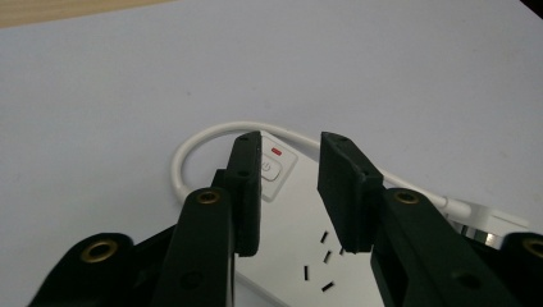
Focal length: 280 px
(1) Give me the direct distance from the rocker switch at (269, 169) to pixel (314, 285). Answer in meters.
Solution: 0.072 metres
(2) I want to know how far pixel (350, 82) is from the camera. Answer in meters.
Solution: 0.261 metres
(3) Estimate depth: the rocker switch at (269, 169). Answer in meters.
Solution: 0.176 metres
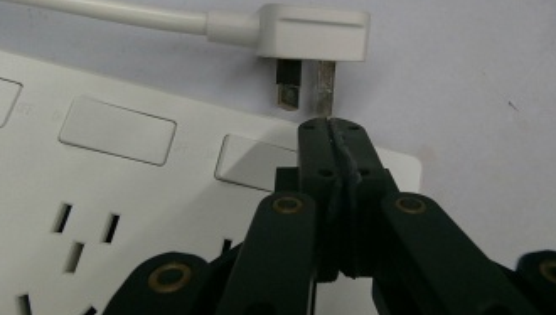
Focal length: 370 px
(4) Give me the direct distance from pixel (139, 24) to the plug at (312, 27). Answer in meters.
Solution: 0.055 metres
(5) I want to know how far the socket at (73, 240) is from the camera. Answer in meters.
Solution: 0.101 metres
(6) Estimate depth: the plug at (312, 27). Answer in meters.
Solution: 0.110 metres
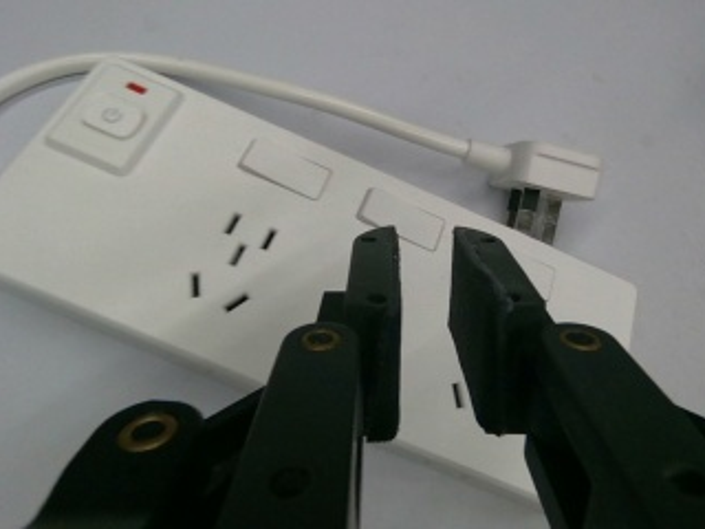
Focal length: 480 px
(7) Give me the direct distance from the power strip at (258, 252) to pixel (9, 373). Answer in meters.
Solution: 0.087 metres
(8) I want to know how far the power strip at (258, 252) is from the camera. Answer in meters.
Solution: 0.158 metres
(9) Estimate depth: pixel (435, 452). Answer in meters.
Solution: 0.143 metres
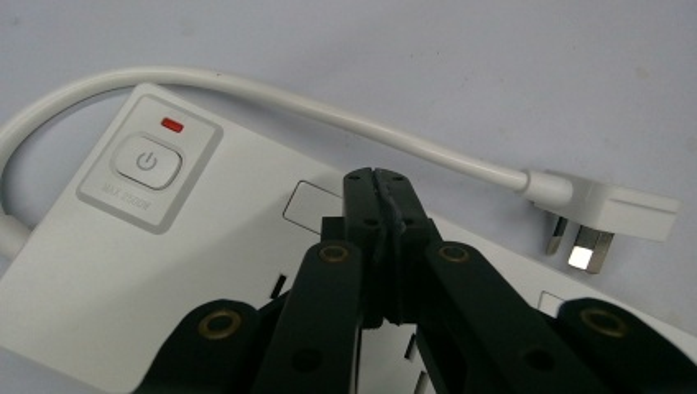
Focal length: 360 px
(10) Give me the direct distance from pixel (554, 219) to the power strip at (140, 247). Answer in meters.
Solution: 0.157 metres
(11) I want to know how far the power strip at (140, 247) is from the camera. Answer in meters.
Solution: 0.104 metres
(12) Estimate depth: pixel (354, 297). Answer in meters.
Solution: 0.061 metres
